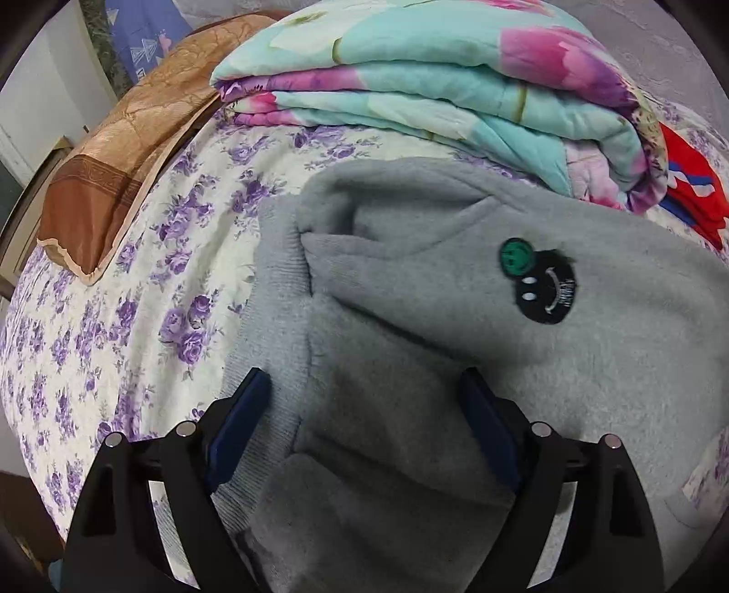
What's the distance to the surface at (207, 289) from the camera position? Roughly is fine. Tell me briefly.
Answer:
Roughly 16 cm.
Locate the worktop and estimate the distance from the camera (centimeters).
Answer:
I'd need a view that shows the worktop, and this one doesn't.
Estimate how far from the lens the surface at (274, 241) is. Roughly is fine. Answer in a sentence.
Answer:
The camera is 13 cm from the surface at (274, 241).
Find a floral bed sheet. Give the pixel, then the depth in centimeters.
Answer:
(150, 283), 16 cm
